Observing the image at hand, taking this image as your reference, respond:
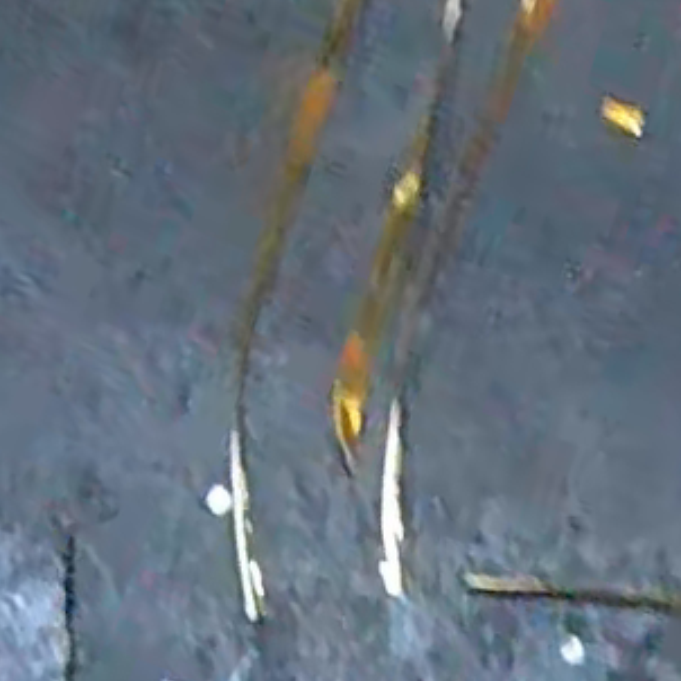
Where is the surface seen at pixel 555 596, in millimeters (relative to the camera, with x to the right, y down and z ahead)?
(98, 117, 593)

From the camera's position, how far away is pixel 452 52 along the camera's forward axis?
0.715m

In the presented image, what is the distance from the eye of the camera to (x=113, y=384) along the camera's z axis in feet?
2.106

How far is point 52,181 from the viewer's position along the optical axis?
68.1cm

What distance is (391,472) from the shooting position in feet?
2.039

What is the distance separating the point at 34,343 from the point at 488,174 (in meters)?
0.245

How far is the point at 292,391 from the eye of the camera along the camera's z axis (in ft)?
2.122

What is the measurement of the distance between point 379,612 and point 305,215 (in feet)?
0.700

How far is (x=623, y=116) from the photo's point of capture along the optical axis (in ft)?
2.306

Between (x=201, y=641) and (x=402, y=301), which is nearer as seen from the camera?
(x=201, y=641)

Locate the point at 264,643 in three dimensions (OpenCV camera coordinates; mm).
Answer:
(-34, 138, 597)

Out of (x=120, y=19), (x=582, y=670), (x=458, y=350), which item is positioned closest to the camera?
(x=582, y=670)

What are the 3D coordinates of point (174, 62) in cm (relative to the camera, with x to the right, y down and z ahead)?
(-8.9, -15.1, 72.0)

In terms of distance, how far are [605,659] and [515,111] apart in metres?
0.291

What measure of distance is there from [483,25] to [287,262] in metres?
0.175

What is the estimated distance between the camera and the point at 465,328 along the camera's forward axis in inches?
25.71

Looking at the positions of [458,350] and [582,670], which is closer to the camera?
[582,670]

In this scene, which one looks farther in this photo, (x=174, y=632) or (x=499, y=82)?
(x=499, y=82)

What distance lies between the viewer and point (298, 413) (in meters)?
0.642

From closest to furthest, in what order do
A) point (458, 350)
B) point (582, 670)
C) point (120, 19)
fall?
point (582, 670) < point (458, 350) < point (120, 19)

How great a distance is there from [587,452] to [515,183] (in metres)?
0.150

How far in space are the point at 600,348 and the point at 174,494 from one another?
0.222m

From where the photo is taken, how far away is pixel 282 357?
2.147 ft
